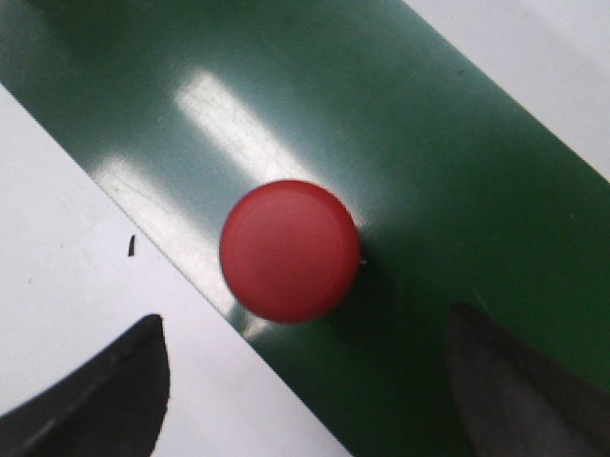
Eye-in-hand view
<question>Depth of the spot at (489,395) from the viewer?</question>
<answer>Looks like 9.3 cm.</answer>
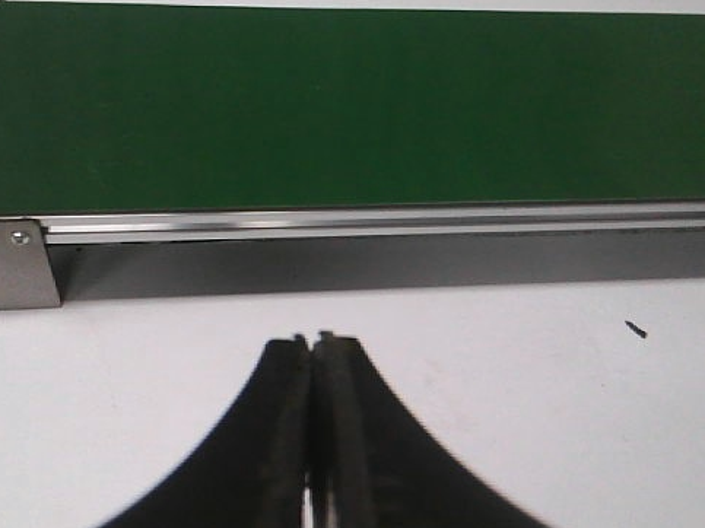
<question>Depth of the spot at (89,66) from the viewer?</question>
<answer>Looks like 35.6 cm.</answer>
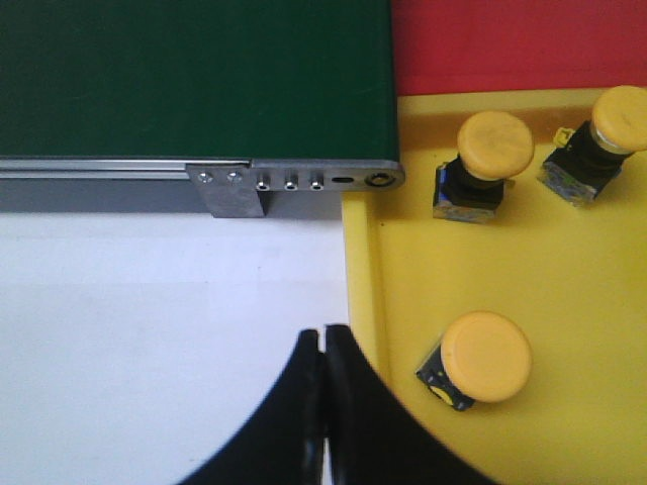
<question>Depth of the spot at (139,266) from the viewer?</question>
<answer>Looks like 31.1 cm.</answer>
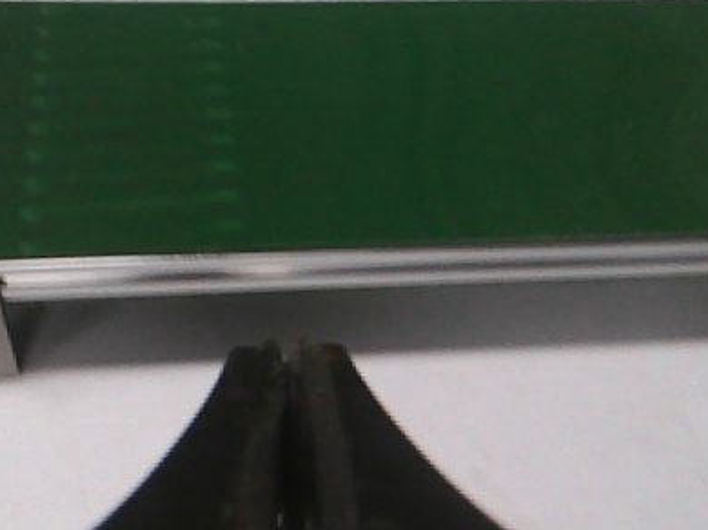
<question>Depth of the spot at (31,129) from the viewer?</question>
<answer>Looks like 34.7 cm.</answer>
